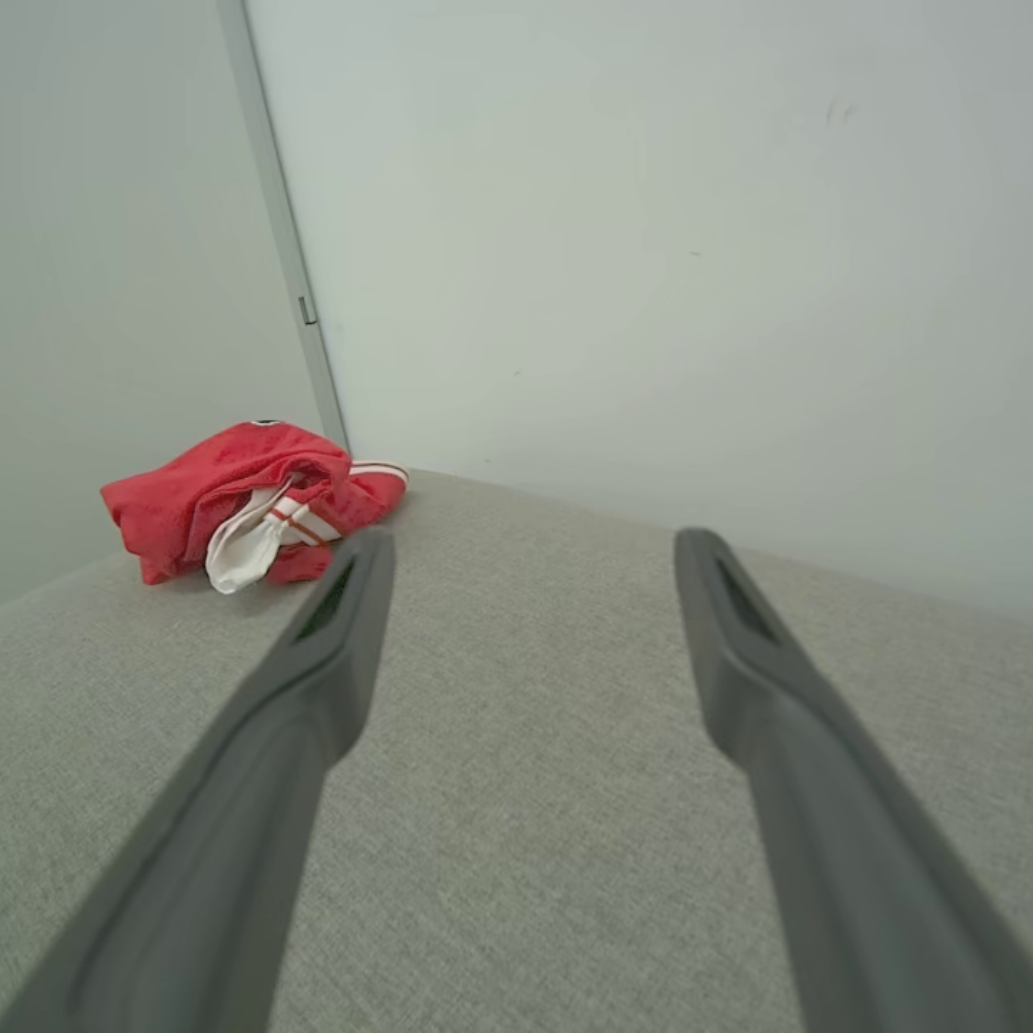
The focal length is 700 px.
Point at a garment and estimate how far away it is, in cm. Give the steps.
Location: (244, 507)
Endpoints: (141, 564), (354, 463)
Apparent span = sqrt((354 - 141)**2 + (564 - 463)**2) = 236 px
Actual span ~ 14.6 cm
Distance from the camera = focal length * actual span / apparent span = 700 * 14.6 / 236 = 43.3 cm
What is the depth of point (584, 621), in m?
0.364
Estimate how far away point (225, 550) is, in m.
0.398
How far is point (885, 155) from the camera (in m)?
0.447
